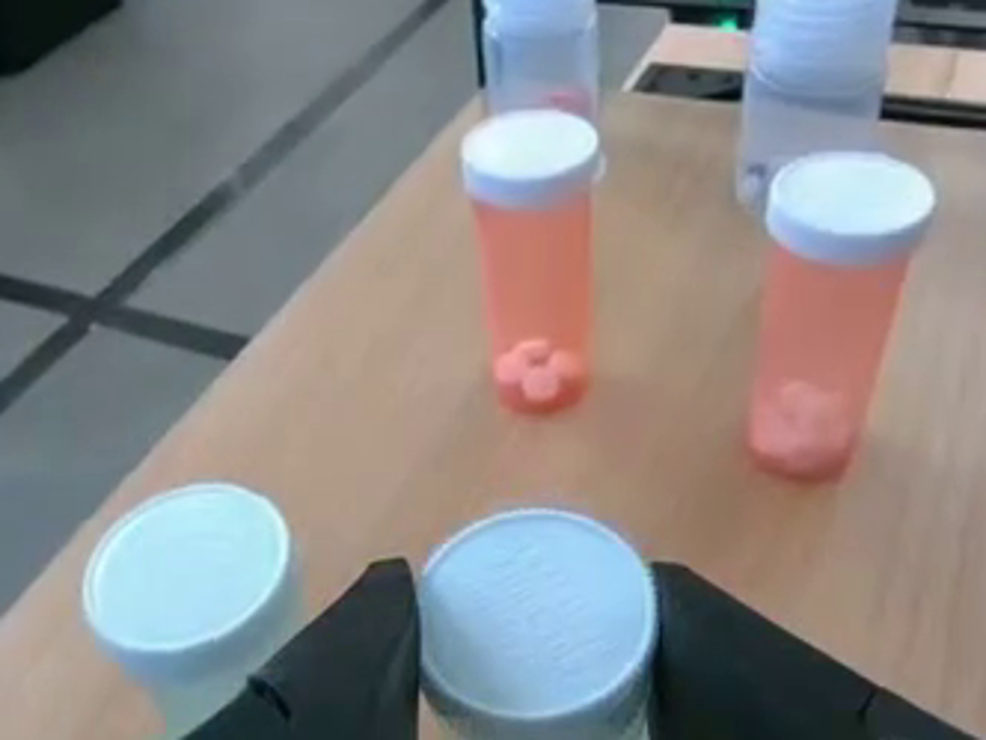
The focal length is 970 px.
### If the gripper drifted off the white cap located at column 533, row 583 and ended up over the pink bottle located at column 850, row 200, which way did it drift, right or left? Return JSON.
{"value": "right"}

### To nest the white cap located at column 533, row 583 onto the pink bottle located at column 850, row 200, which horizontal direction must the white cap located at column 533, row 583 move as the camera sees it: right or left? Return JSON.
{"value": "right"}

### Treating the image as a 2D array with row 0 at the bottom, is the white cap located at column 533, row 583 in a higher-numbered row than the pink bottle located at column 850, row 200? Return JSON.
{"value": "no"}

